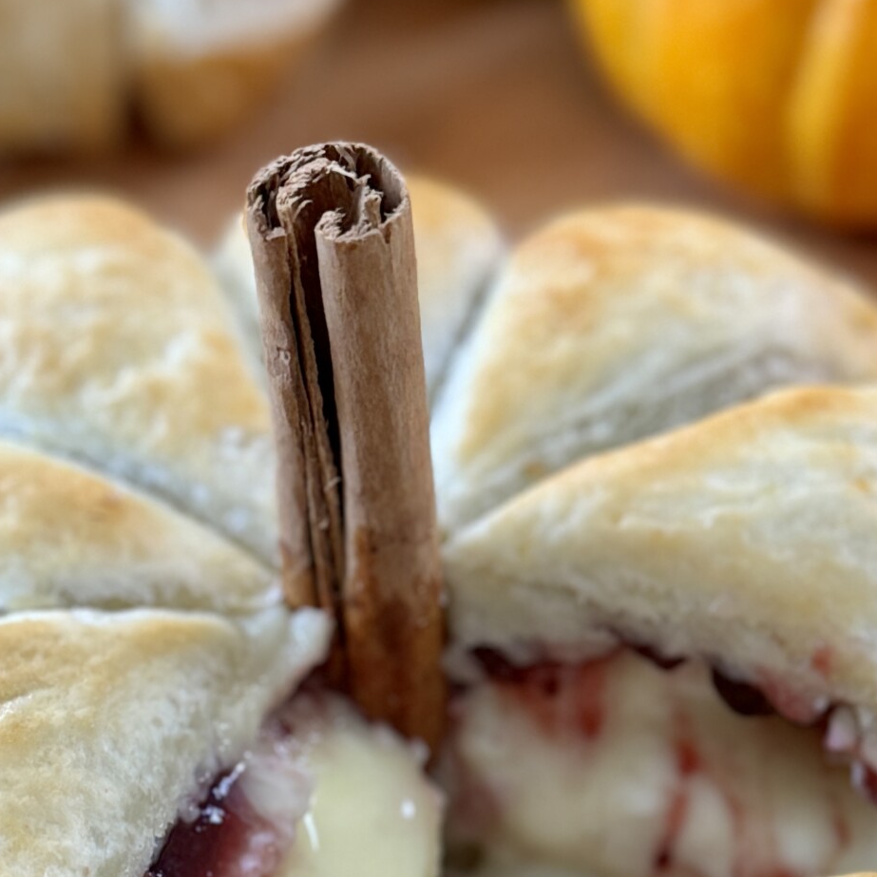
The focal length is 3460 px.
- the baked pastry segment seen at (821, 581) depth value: 31 cm
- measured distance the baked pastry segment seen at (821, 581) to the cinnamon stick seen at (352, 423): 5 cm
